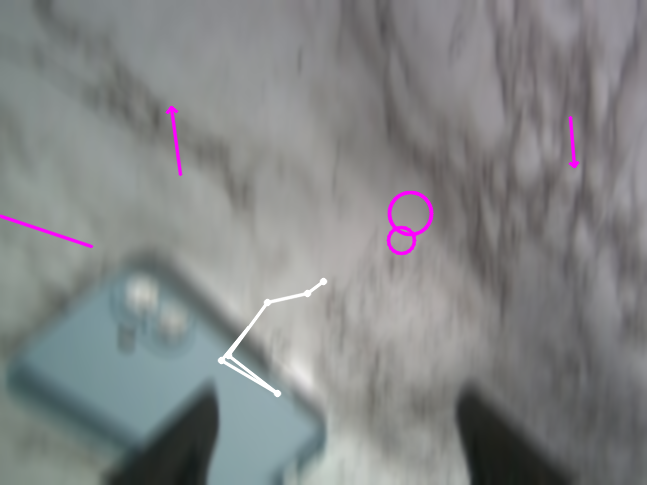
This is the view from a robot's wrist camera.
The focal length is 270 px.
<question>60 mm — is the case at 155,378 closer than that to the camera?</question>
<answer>nope</answer>
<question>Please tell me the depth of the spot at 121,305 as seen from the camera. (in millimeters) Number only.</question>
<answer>129</answer>
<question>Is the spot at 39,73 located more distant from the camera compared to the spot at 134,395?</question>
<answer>nope</answer>
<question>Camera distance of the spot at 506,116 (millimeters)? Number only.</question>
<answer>158</answer>
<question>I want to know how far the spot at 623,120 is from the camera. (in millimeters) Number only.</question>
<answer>182</answer>
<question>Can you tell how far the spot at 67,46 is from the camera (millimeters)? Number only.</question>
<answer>106</answer>
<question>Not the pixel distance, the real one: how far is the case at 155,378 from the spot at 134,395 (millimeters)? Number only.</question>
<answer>13</answer>
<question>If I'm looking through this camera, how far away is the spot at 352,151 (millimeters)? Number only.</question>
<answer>140</answer>
